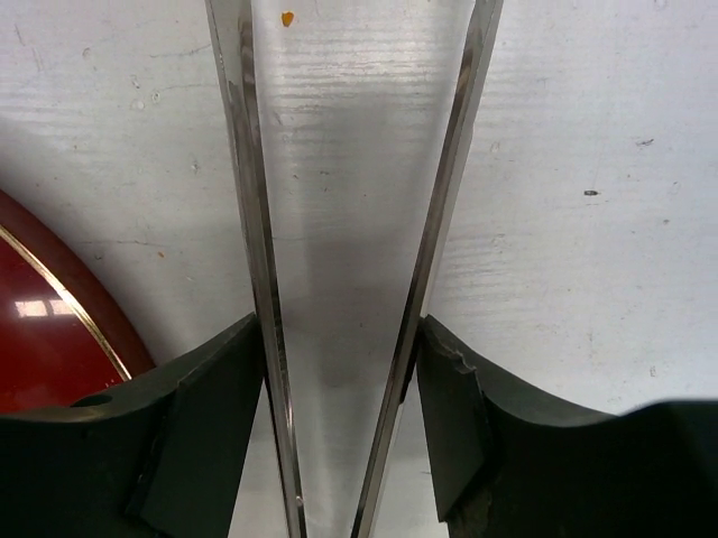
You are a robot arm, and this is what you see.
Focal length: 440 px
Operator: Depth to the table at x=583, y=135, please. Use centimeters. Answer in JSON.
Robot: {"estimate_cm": 14}
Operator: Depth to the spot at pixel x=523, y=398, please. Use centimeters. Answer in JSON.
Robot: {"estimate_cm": 8}
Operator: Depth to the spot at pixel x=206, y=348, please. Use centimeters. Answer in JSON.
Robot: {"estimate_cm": 11}
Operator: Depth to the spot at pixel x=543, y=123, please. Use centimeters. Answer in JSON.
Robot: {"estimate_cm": 14}
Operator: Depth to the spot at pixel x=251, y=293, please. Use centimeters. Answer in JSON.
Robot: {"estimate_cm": 15}
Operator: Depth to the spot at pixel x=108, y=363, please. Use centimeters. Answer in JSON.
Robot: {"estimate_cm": 16}
